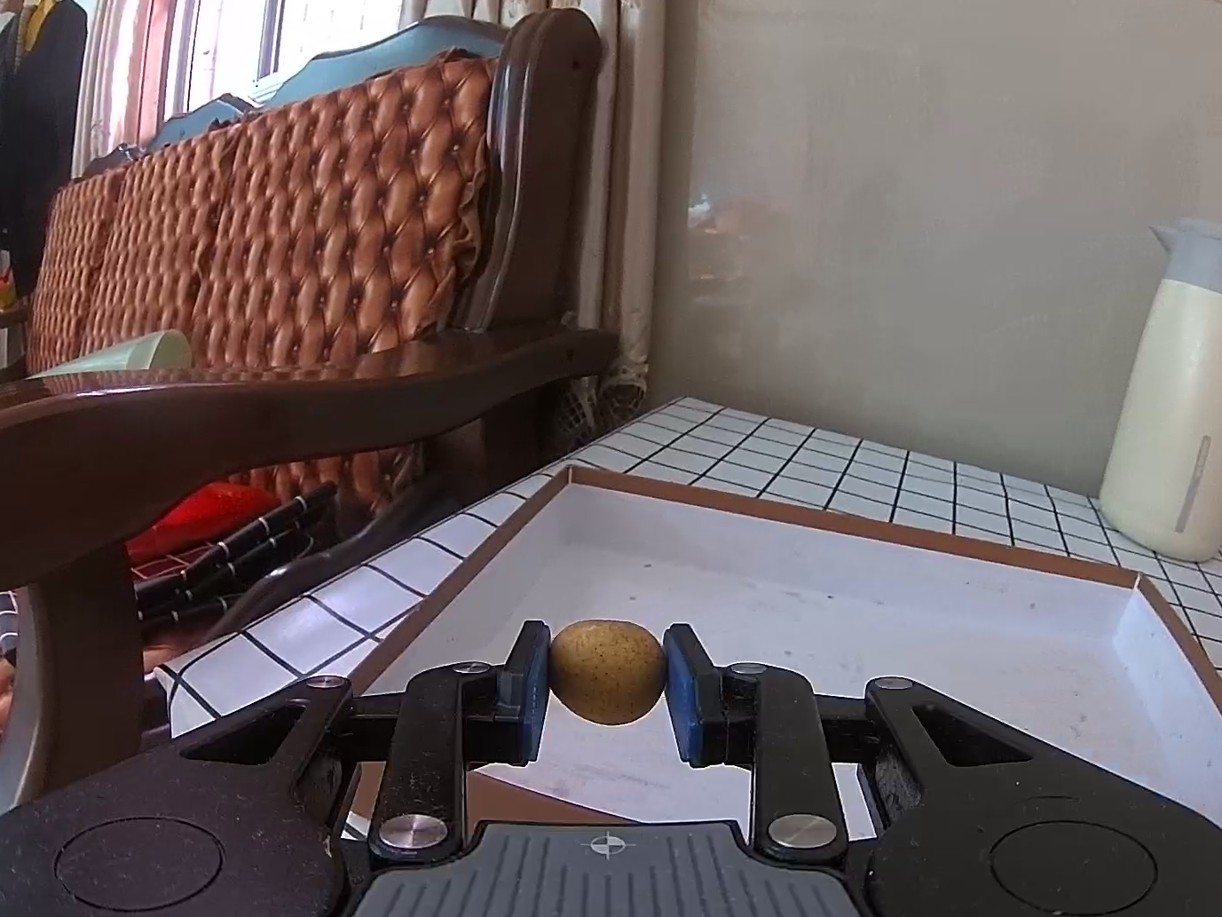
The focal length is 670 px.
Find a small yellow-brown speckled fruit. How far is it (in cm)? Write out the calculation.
Location: (607, 671)
Edges: (607, 620), (607, 726)
Span in pixels = 726 - 620 = 106 px
Actual span ~ 2.3 cm
Distance from the camera = focal length * actual span / span in pixels = 670 * 2.3 / 106 = 14.5 cm
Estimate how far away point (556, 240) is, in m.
0.620
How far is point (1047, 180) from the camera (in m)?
0.476
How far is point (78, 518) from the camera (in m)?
0.225
